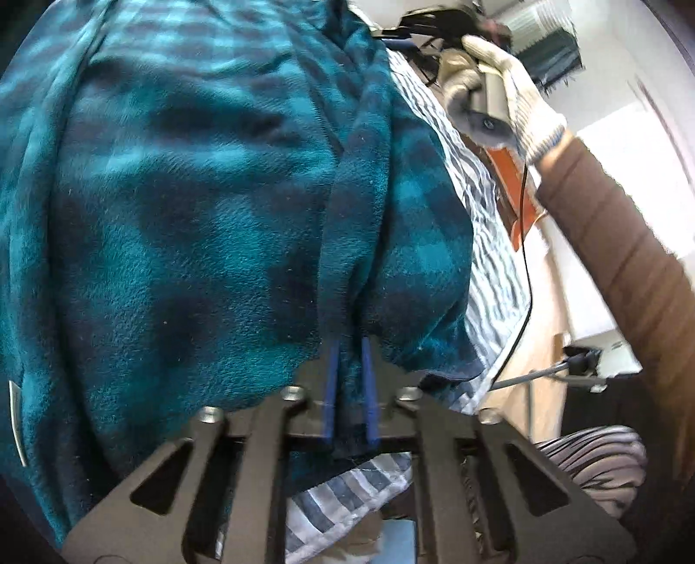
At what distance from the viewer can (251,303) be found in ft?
0.36

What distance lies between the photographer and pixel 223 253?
0.11 m

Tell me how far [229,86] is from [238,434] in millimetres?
182

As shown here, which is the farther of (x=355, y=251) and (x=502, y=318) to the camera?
(x=502, y=318)

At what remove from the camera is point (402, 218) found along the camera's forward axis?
0.484 feet

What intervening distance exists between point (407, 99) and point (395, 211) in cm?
29.0

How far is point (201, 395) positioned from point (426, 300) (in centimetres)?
11.2

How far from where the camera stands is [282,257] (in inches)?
4.77

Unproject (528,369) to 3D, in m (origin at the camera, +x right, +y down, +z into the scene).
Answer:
(1.110, 0.583, 1.300)

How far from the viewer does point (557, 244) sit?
94.21 inches

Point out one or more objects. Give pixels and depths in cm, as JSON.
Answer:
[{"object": "fleece", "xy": [195, 208], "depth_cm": 10.2}, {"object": "bed", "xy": [490, 268], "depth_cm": 30.6}]

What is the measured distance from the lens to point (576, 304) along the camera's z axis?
223.2 centimetres

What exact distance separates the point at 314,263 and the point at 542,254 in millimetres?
2719

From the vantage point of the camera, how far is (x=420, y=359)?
13.8 cm

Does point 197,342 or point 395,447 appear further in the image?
point 197,342

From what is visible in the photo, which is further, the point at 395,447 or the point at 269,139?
the point at 269,139

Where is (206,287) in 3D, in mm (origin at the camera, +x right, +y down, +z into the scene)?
(-58, 5, 99)

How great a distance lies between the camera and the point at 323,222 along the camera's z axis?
0.13 meters
